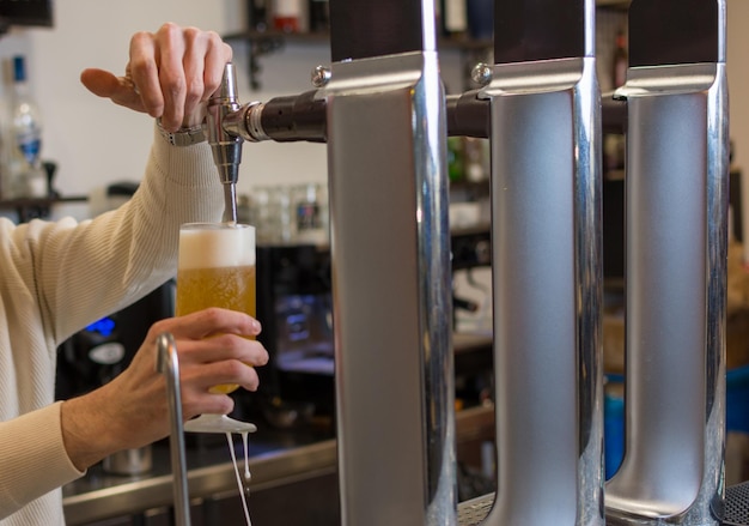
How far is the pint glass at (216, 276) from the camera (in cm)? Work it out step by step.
Edge pixels: (222, 222), (221, 308)
Real size ~ 5.7 cm
Apparent size = sqrt((222 - 221)**2 + (308 - 222)**2) = 86 px
Focal length ~ 1010 px
Distance = focal length * real size / apparent size = 1010 * 5.7 / 86 = 66.9 cm
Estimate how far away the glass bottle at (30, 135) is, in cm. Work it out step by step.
Edge pixels: (21, 54), (30, 198)
Real size ~ 38.8 cm
Apparent size = sqrt((30 - 21)**2 + (198 - 54)**2) = 144 px
Distance = focal length * real size / apparent size = 1010 * 38.8 / 144 = 272.1 cm
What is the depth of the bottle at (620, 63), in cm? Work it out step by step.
Edge pixels: (621, 30), (617, 88)
Real size ~ 23.3 cm
Apparent size = sqrt((621 - 617)**2 + (88 - 30)**2) = 58 px
Distance = focal length * real size / apparent size = 1010 * 23.3 / 58 = 405.7 cm
